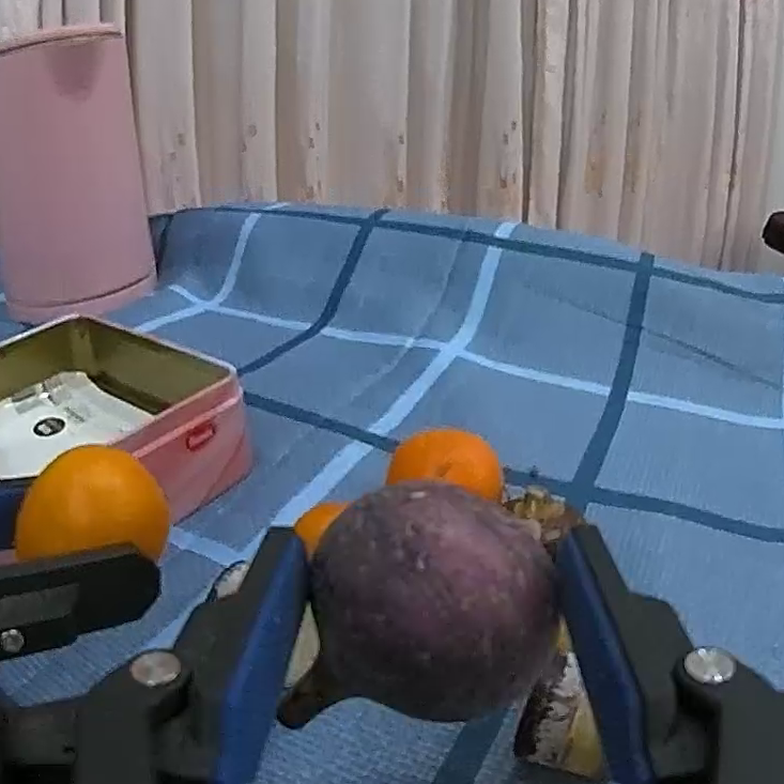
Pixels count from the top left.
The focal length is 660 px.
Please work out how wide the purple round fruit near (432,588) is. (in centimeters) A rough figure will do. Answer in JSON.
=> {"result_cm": 4}
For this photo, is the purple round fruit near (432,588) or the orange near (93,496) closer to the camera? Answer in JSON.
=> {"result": "purple round fruit"}
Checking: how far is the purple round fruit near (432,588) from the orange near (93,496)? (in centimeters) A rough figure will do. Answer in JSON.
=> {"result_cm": 8}
